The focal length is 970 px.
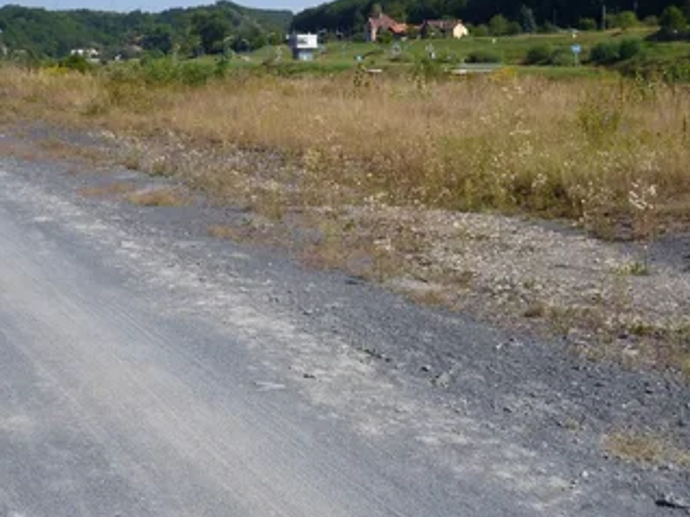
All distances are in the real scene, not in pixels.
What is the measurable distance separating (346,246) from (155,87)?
14776mm

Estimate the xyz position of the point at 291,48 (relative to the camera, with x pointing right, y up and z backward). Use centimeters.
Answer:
(-350, 1367, -6363)

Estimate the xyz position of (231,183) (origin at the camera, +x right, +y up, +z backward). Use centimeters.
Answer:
(-144, 94, -1218)

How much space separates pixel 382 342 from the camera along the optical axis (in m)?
6.18

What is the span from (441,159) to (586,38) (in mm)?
48794

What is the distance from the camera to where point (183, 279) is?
7802 mm

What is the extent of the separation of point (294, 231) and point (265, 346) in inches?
142

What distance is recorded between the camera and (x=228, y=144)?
15881 millimetres

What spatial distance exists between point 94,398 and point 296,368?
119 cm

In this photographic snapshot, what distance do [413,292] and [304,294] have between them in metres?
0.83

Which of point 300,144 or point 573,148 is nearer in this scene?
point 573,148

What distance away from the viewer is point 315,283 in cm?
767

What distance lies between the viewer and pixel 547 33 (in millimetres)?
71421

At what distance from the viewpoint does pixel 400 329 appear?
6479 millimetres

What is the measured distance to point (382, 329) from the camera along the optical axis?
646cm

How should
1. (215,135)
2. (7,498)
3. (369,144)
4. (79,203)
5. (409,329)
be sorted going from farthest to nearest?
1. (215,135)
2. (369,144)
3. (79,203)
4. (409,329)
5. (7,498)

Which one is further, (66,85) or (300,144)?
(66,85)

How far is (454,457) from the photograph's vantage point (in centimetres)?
445

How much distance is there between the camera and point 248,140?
1596 centimetres

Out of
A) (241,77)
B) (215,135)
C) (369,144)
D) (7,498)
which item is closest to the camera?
(7,498)

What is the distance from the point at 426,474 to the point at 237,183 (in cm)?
831

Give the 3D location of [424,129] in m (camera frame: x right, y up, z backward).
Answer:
(1.15, 1.88, -14.21)

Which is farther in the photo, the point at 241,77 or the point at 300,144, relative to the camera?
the point at 241,77
